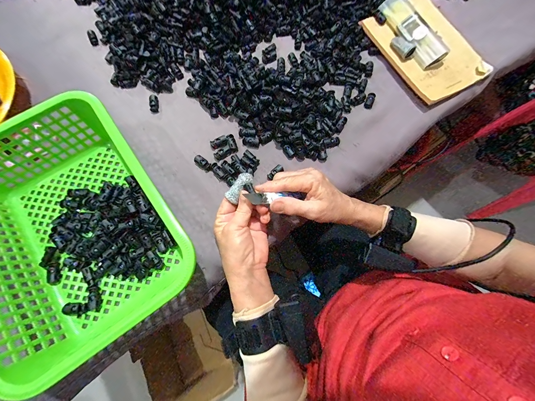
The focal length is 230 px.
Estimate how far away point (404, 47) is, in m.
0.405
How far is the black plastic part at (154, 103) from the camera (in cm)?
38.2
